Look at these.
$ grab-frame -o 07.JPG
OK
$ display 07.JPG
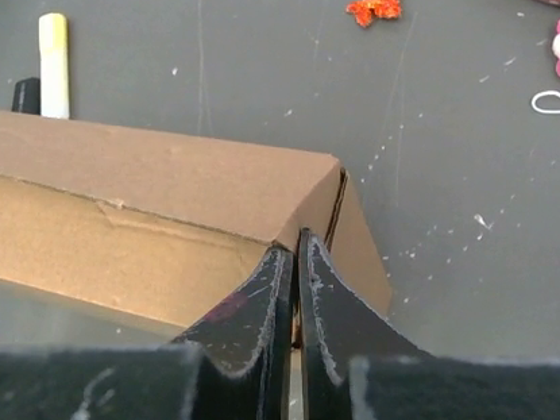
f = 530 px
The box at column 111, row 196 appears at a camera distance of 18.4 cm.
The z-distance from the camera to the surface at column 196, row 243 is 17.7 cm.
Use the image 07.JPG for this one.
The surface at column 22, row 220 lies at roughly 20.5 cm from the camera.
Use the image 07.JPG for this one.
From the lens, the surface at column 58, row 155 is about 20.7 cm away.
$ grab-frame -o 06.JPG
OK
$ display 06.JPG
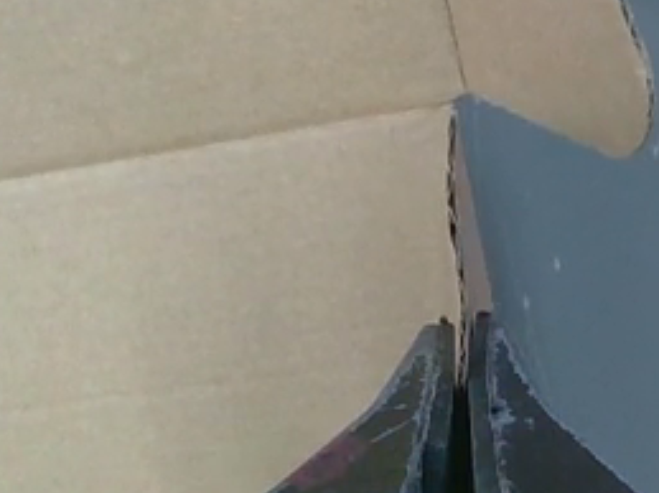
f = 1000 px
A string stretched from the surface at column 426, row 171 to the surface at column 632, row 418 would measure 16.0 cm.
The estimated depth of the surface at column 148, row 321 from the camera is 19.4 cm.
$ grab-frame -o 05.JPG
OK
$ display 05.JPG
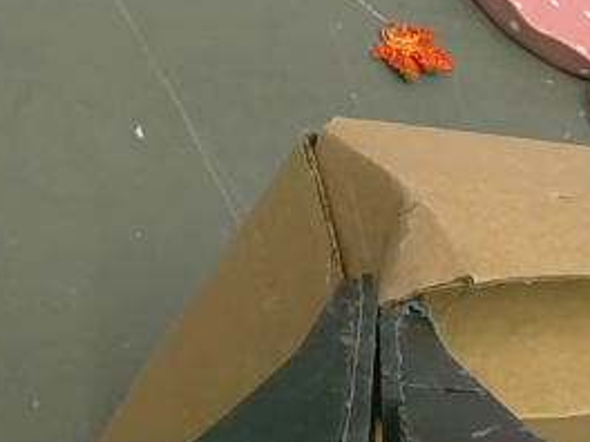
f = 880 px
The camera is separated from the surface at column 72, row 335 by 32.3 cm.
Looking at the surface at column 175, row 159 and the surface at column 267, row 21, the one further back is the surface at column 267, row 21.
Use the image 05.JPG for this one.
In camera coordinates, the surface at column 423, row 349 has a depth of 10.9 cm.
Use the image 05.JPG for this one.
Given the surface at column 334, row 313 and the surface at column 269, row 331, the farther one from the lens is the surface at column 269, row 331.
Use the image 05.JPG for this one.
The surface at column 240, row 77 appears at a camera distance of 42.6 cm.
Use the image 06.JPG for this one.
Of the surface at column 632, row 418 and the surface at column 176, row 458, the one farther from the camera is the surface at column 632, row 418.
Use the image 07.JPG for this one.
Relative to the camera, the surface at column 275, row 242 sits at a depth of 15.6 cm.
